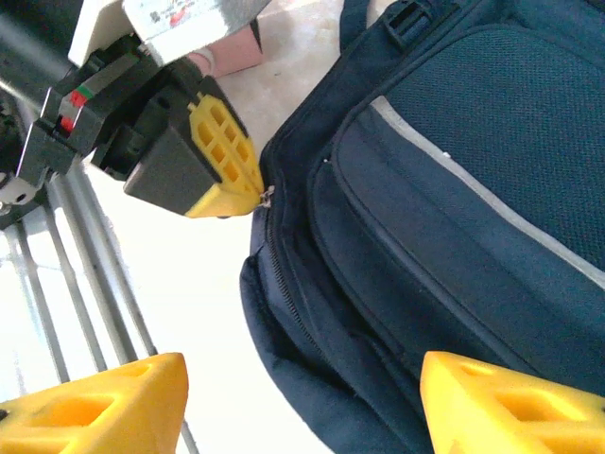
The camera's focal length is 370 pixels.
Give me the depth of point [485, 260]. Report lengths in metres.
~0.182 m
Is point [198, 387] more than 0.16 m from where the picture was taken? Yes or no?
yes
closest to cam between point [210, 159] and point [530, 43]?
point [210, 159]
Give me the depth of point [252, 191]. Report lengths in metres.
~0.211 m
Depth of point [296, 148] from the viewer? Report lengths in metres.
~0.239 m
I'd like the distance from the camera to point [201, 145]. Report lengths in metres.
~0.178 m
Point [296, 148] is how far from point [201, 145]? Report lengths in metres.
~0.076 m
